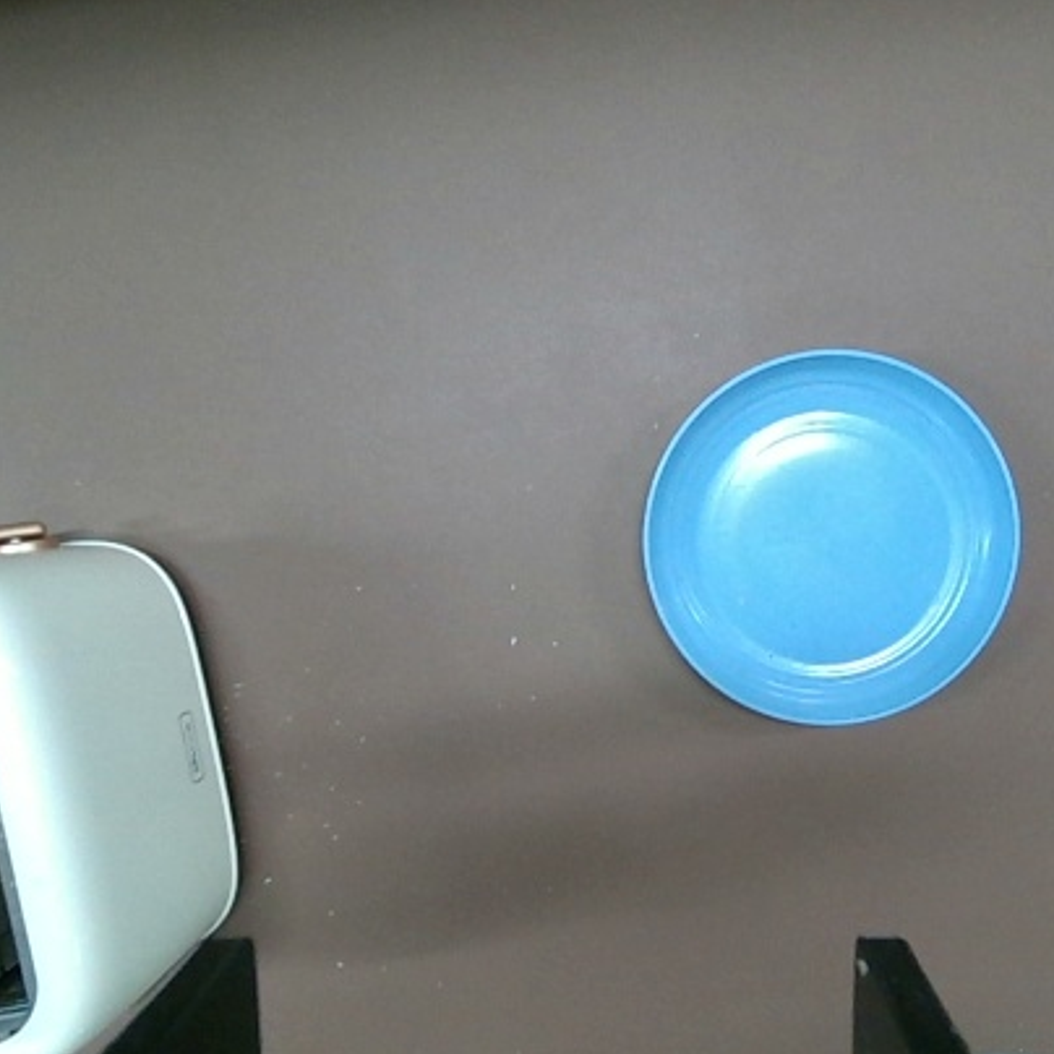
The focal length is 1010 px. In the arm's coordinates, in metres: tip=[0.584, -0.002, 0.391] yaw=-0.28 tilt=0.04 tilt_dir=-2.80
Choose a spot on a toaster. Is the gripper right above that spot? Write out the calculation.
Toaster: at (16, 682)
Going straight down, the gripper lands at: (628, 608)
Offset right in the picture ~ -0.243 m
Offset up in the picture ~ -0.004 m
Picture right, in the arm's axes = (cos(yaw), sin(yaw)) = (cos(-0.28), sin(-0.28)) = (0.961, -0.276)
Picture up, in the arm's axes = (-sin(yaw), cos(yaw)) = (0.276, 0.961)
Move = offset right * picture right + offset up * picture up = -0.243 * (0.961, -0.276) + (-0.004) * (0.276, 0.961) = (-0.235, 0.063) m
New position = tip + move = (0.584, -0.002) + (-0.235, 0.063) = (0.349, 0.061) m
Length of the move = sqrt((-0.235)**2 + 0.063**2) = 0.243 m
Lined up (within 0.02 m)? 0.243 >= 0.02, so no
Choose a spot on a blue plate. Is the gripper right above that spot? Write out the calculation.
Blue plate: at (833, 525)
Going straight down, the gripper lands at: (628, 608)
Offset right in the picture ~ 0.112 m
Offset up in the picture ~ 0.044 m
Picture right, in the arm's axes = (cos(yaw), sin(yaw)) = (cos(-0.28), sin(-0.28)) = (0.961, -0.276)
Picture up, in the arm's axes = (-sin(yaw), cos(yaw)) = (0.276, 0.961)
Move = offset right * picture right + offset up * picture up = 0.112 * (0.961, -0.276) + 0.044 * (0.276, 0.961) = (0.120, 0.011) m
New position = tip + move = (0.584, -0.002) + (0.120, 0.011) = (0.704, 0.009) m
Length of the move = sqrt(0.120**2 + 0.011**2) = 0.121 m
Lined up (within 0.02 m)? 0.121 >= 0.02, so no
